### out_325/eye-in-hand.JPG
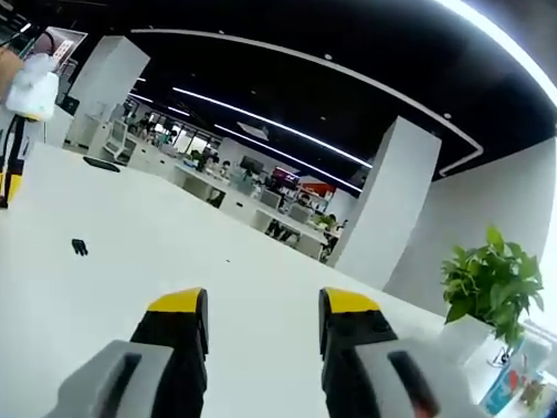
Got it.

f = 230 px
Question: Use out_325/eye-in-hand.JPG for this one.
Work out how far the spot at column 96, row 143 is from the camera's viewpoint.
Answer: I'd say 8.2 feet.

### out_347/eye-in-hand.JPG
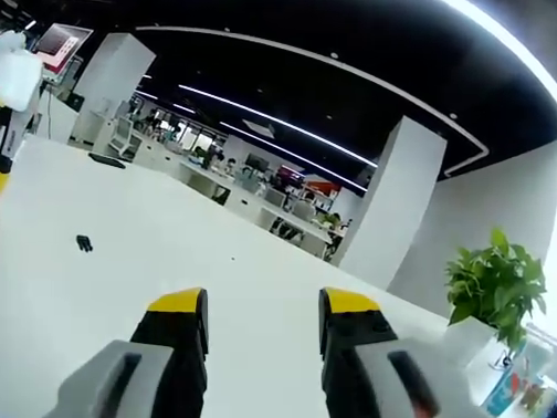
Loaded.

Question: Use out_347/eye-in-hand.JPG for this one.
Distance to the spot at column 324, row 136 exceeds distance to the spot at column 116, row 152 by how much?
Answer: Around 4.2 feet, I think.

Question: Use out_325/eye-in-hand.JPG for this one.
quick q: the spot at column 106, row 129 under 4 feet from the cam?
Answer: No

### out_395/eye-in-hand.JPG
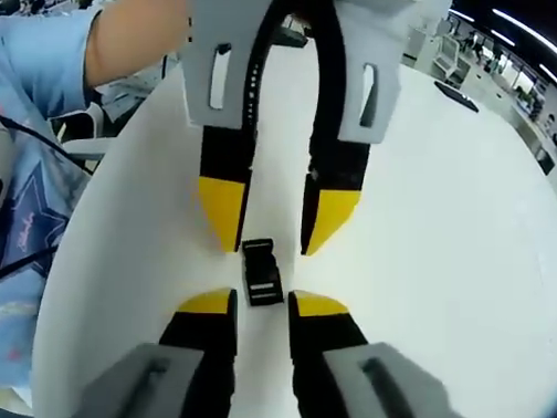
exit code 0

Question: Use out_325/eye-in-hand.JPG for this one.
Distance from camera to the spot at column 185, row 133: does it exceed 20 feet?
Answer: No

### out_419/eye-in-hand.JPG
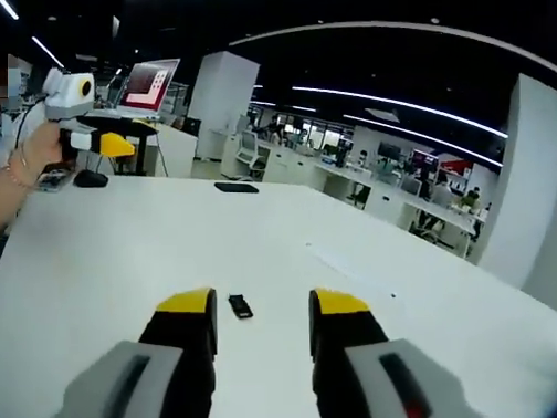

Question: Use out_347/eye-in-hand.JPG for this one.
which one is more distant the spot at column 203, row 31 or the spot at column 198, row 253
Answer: I'd go with the spot at column 203, row 31.

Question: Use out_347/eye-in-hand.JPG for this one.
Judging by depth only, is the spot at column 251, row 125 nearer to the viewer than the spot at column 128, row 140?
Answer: No

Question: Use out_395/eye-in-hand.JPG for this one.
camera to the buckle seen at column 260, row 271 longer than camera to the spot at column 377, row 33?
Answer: Yes

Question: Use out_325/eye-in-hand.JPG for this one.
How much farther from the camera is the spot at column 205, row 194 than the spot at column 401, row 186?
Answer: It's 3.2 feet farther away.

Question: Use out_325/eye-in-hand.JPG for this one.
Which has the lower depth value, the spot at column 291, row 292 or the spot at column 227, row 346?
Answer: The spot at column 227, row 346, by the look of it.

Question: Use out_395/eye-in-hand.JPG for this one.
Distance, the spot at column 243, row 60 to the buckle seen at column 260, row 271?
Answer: Just about 0.3 feet.

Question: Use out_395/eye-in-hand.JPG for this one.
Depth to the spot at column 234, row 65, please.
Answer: 0.2 feet or so.

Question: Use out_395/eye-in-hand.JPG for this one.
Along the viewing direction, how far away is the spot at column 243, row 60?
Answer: It's roughly 0.2 feet from the lens.

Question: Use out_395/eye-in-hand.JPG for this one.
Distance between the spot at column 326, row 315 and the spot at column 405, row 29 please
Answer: 0.4 feet

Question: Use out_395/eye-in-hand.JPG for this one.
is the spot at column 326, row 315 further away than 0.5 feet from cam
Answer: No

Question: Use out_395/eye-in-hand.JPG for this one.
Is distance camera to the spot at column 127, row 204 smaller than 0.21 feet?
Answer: No

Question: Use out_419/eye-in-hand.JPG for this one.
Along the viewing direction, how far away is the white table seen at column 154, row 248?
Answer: Looks like 1.1 feet.

